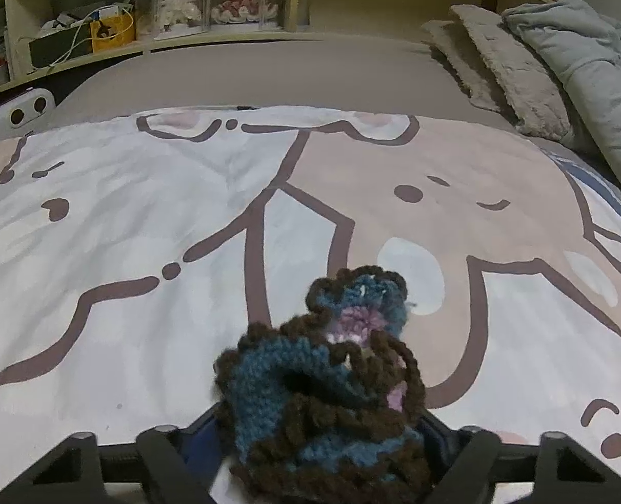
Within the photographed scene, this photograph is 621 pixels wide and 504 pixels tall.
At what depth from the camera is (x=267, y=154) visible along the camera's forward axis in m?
0.325

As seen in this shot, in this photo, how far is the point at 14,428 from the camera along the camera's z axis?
0.393ft

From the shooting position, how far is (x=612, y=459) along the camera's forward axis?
0.134 metres

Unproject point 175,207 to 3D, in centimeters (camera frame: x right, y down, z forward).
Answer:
(-9.5, -3.4, 26.0)

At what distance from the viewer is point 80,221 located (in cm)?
24.1

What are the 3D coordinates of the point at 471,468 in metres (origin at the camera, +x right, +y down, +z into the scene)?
(0.037, 0.047, 0.070)

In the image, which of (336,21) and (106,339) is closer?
(106,339)

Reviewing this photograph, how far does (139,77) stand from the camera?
1.911 ft

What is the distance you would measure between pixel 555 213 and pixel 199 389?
1.100 feet

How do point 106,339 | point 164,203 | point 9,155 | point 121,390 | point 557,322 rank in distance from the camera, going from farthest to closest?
point 9,155 → point 164,203 → point 557,322 → point 106,339 → point 121,390

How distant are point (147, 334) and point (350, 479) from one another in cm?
12.6

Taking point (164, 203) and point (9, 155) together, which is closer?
point (164, 203)

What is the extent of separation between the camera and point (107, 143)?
328mm

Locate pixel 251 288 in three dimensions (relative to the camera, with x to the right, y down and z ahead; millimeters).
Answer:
(-32, 19, 204)

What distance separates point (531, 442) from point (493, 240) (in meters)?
0.159

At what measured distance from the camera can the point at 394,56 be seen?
778 millimetres

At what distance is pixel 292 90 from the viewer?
51.6 cm

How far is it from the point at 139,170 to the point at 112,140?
76 millimetres

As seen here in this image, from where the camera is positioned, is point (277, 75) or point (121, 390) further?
point (277, 75)

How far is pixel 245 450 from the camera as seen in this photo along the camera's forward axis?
0.100 meters

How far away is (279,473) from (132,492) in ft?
0.212

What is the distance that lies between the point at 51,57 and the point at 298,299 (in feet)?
3.342

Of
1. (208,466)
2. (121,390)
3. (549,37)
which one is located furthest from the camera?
(549,37)
